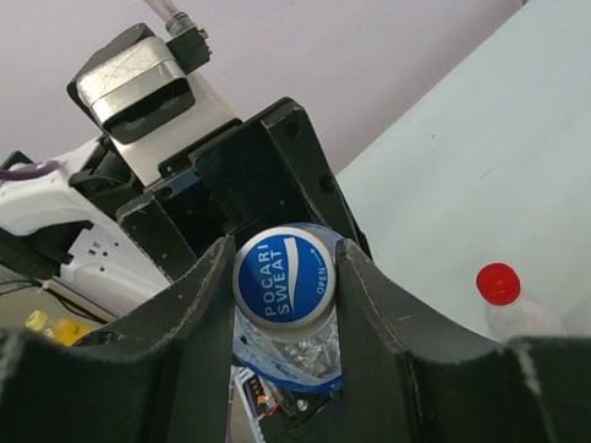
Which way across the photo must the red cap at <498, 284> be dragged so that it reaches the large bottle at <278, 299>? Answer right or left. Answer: left
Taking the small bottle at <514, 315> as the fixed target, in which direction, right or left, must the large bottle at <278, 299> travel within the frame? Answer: right
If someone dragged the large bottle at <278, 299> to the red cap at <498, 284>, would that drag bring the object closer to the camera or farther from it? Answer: farther
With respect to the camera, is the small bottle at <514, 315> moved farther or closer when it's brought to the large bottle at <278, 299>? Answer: closer
